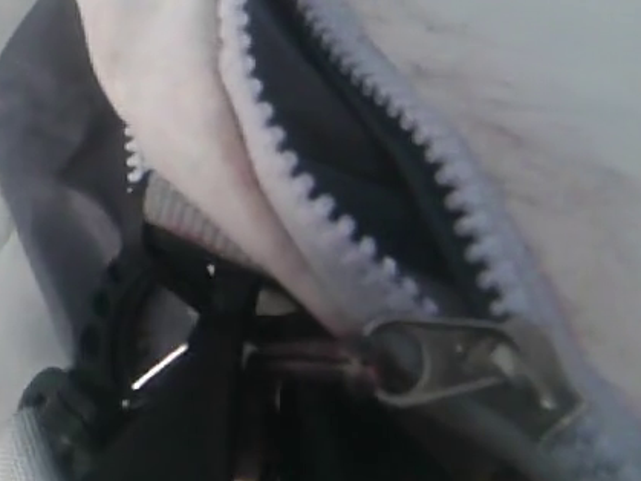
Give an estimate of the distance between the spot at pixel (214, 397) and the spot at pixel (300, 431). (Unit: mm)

11 mm

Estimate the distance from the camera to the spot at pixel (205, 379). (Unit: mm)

93 mm

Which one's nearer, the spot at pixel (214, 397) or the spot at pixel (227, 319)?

the spot at pixel (214, 397)

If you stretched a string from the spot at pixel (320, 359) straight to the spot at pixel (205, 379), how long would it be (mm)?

16 mm

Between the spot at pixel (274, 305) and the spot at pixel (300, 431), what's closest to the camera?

the spot at pixel (300, 431)

